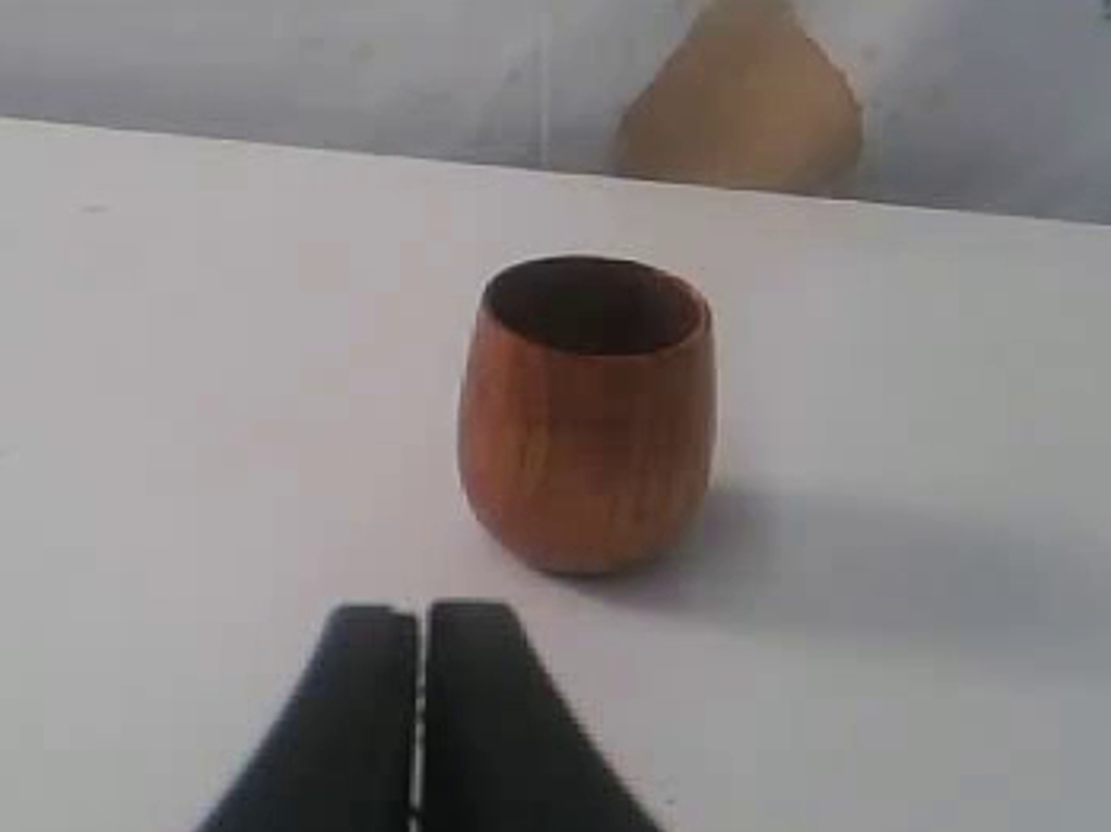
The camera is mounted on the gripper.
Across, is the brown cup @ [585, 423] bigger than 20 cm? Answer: No.
